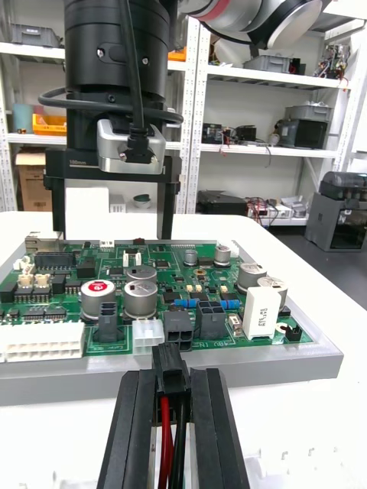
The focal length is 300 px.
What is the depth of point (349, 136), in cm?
278.5
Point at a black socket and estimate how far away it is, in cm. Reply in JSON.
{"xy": [178, 326], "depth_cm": 14.9}
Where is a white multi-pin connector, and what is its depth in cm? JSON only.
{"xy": [37, 341], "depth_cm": 13.8}
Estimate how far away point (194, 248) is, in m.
0.271
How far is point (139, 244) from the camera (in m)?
0.271
